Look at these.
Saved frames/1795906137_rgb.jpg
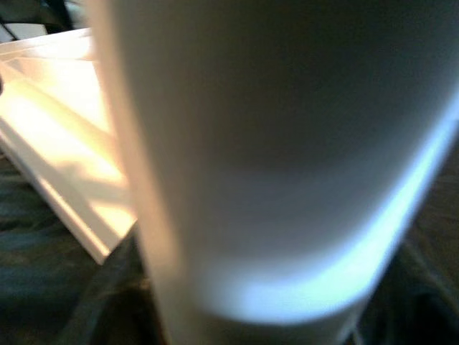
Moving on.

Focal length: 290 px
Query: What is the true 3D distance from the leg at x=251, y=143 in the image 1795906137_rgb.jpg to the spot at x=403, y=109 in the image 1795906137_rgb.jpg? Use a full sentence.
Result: The estimated distance from the spot at x=403, y=109 in the image 1795906137_rgb.jpg to the leg at x=251, y=143 in the image 1795906137_rgb.jpg is 1.4 in.
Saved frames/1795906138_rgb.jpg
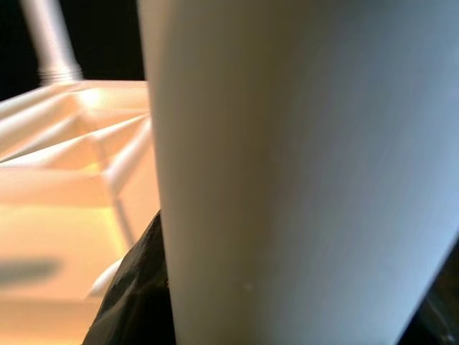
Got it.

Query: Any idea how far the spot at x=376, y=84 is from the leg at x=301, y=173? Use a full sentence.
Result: distance from the spot at x=376, y=84 to the leg at x=301, y=173 is roughly 0.7 in
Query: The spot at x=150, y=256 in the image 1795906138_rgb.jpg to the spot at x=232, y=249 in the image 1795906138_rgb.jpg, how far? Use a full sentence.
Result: From the spot at x=150, y=256 in the image 1795906138_rgb.jpg to the spot at x=232, y=249 in the image 1795906138_rgb.jpg it is 0.8 in.
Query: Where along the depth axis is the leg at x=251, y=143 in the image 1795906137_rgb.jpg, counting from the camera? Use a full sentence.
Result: Looking through the camera, the leg at x=251, y=143 in the image 1795906137_rgb.jpg is about 2.2 in away.
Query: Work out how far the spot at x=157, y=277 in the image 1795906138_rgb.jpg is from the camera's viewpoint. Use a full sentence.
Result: From where the picture was taken, the spot at x=157, y=277 in the image 1795906138_rgb.jpg is about 2.4 in away.
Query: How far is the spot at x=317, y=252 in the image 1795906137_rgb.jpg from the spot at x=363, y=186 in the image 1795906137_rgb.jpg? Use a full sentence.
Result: The estimated distance from the spot at x=363, y=186 in the image 1795906137_rgb.jpg to the spot at x=317, y=252 in the image 1795906137_rgb.jpg is 0.7 in.
